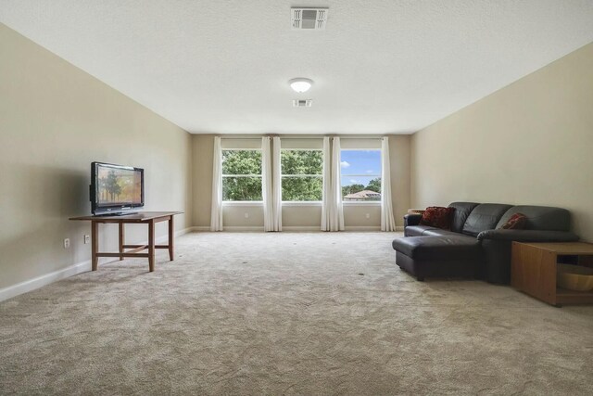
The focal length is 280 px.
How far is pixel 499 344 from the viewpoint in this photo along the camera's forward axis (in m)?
1.84

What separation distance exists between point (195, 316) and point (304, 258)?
2.34 meters

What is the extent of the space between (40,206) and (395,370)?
3.74 metres

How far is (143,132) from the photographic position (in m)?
5.15

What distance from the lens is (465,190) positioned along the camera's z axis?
17.0 ft

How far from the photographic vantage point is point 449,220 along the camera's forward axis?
477 centimetres

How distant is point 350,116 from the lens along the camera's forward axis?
19.5 ft

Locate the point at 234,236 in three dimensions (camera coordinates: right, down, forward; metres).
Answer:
(-1.47, 0.91, 6.81)

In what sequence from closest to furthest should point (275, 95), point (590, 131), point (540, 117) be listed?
1. point (590, 131)
2. point (540, 117)
3. point (275, 95)

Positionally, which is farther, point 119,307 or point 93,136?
point 93,136

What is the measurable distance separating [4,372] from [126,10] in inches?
108

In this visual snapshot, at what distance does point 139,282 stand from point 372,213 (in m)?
6.03

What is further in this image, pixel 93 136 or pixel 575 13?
pixel 93 136

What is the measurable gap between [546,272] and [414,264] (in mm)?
1124

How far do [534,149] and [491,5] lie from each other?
84.5 inches

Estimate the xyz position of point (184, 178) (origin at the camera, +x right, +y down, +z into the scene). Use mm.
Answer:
(-2815, -491, 7176)

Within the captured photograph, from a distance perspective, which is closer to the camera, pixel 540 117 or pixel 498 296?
pixel 498 296

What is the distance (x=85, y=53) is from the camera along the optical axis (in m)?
3.22

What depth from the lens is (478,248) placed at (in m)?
3.22

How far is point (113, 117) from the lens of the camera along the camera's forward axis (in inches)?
169

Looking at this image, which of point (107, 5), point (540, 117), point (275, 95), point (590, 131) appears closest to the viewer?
point (107, 5)

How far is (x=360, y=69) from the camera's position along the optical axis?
3.65 m

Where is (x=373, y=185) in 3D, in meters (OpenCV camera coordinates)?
(2.14, -0.36, 7.88)
